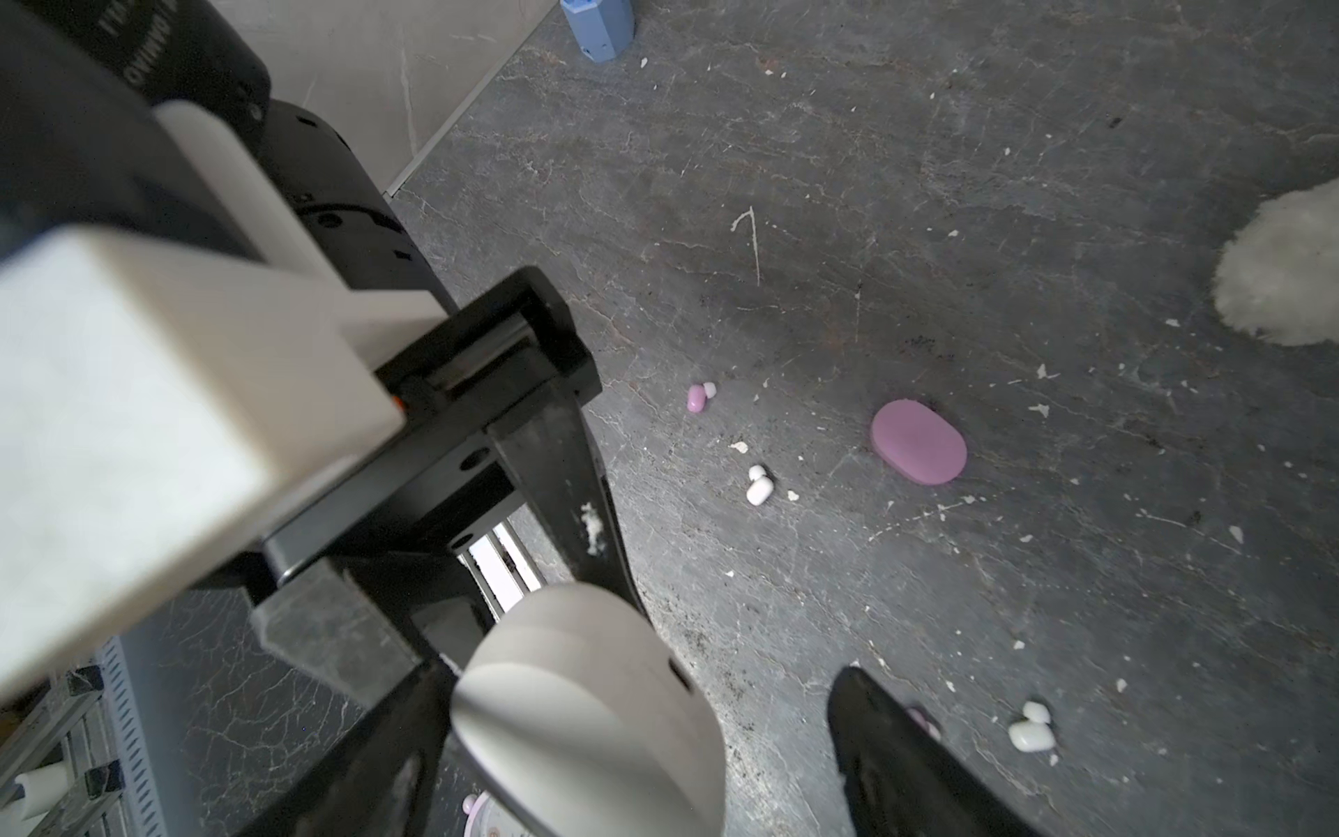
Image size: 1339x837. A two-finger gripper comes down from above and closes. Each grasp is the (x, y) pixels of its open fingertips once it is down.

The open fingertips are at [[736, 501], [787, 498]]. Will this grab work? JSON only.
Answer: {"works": true}

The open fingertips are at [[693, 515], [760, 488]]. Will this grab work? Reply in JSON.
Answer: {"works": false, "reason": "finger_hits_object"}

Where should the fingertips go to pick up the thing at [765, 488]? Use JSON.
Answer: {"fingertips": [[736, 484], [787, 484]]}

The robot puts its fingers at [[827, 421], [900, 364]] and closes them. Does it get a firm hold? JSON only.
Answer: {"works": false, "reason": "misses"}

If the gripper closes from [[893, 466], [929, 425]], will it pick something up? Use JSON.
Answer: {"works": false, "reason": "too_narrow"}

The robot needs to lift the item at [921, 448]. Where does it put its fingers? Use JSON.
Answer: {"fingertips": [[880, 481], [943, 409]]}

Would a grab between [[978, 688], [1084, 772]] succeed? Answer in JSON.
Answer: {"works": true}

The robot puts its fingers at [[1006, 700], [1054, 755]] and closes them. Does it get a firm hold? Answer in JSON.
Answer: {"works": true}

